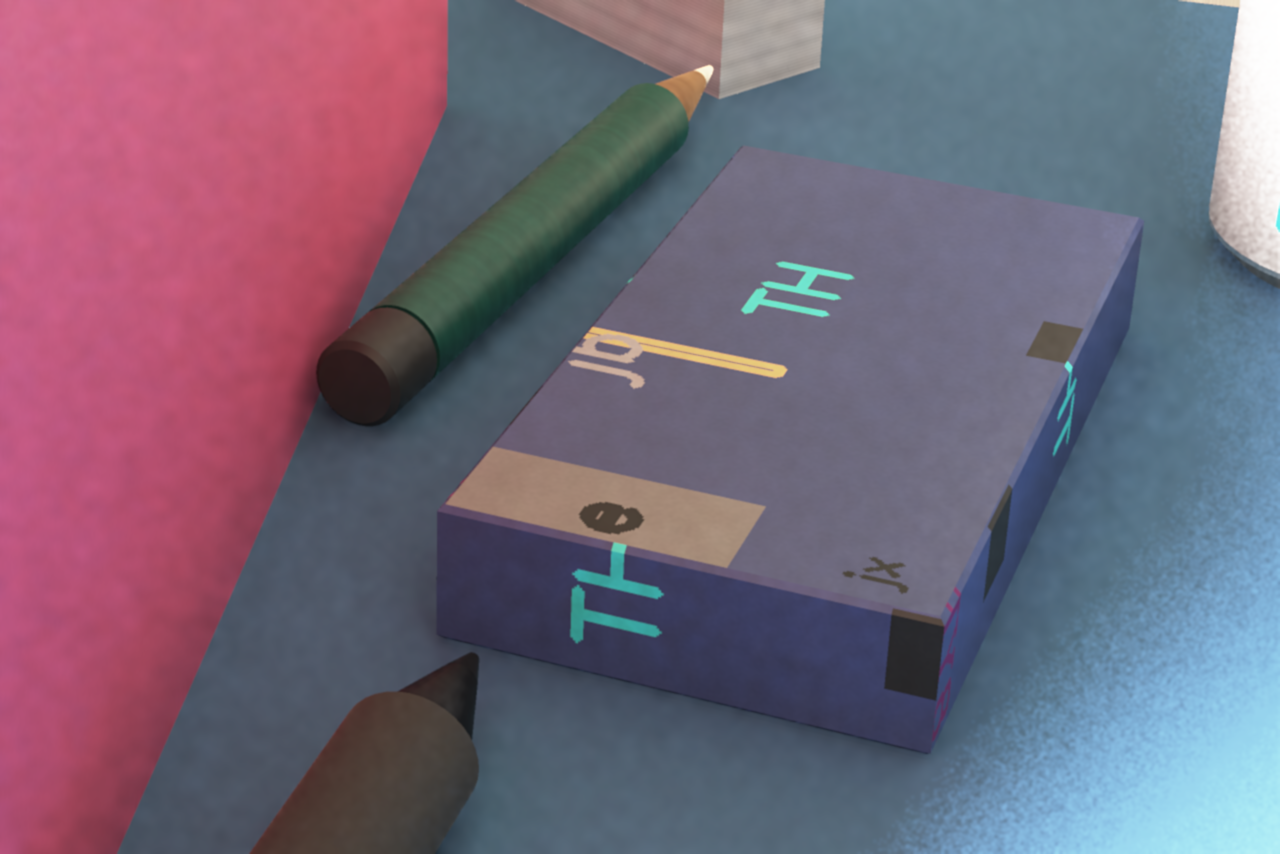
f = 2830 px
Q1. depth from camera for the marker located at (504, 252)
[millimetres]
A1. 443 millimetres

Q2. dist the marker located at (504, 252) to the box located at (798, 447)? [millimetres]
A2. 84 millimetres

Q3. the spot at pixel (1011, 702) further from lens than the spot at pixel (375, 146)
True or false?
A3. false

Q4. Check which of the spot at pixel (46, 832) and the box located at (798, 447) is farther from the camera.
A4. the box located at (798, 447)

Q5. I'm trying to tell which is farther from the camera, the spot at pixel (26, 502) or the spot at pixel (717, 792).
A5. the spot at pixel (717, 792)

